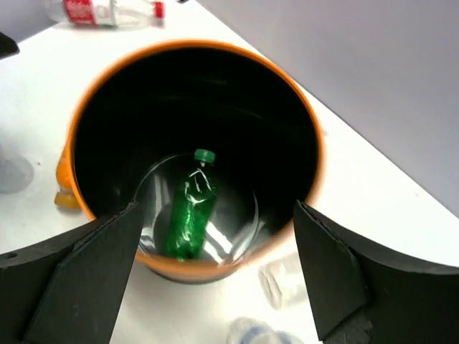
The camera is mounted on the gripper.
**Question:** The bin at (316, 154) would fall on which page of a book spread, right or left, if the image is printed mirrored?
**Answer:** Left.

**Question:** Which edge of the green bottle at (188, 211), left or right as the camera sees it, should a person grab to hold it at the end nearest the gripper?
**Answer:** Right.

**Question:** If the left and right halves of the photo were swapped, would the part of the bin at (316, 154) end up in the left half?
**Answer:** Yes.

